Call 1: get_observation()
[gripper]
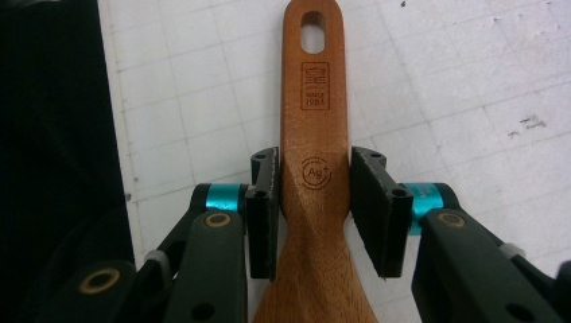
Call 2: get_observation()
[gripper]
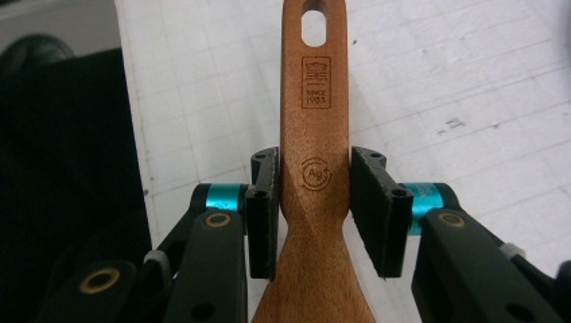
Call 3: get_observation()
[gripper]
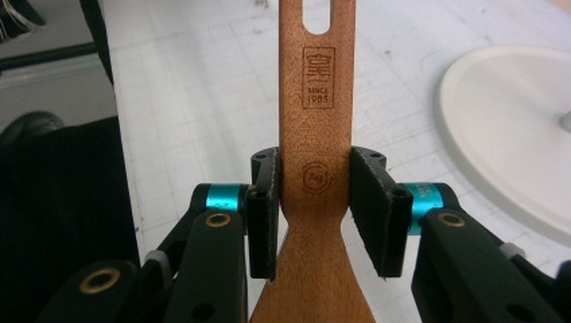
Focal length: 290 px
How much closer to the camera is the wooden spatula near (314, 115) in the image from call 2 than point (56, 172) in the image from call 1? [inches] 4.3 in
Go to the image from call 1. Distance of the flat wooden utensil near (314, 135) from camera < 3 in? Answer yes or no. No
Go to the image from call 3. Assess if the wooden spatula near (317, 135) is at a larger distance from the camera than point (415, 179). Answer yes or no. No
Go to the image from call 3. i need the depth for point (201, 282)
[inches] 2.0 in
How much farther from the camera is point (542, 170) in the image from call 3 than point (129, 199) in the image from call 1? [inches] 3.8 in
